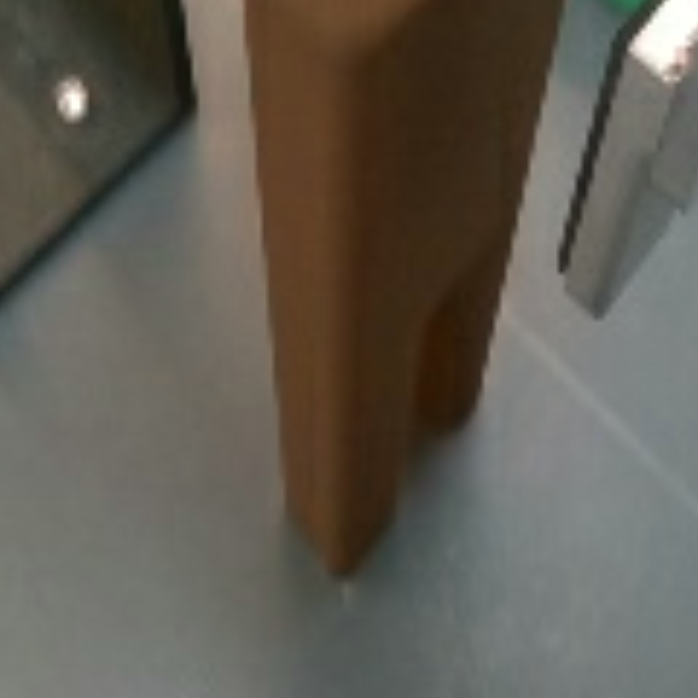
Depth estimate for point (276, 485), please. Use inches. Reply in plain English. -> The camera sees point (276, 485) at a depth of 9.8 inches.
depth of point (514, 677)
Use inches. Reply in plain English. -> Judging by eye, point (514, 677) is 9.2 inches from the camera.
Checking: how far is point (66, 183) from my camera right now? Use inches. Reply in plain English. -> The range from the camera to point (66, 183) is 10.9 inches.
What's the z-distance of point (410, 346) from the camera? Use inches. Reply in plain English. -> The picture puts point (410, 346) at a depth of 7.3 inches.
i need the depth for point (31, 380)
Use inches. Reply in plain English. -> In camera coordinates, point (31, 380) has a depth of 10.2 inches.
